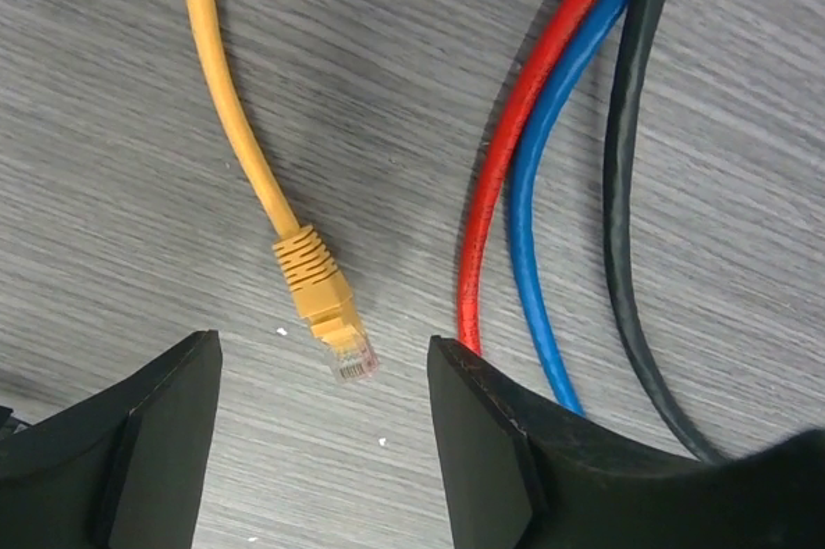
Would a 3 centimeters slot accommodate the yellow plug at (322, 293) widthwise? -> yes
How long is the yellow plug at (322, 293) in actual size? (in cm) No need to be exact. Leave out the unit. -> 4
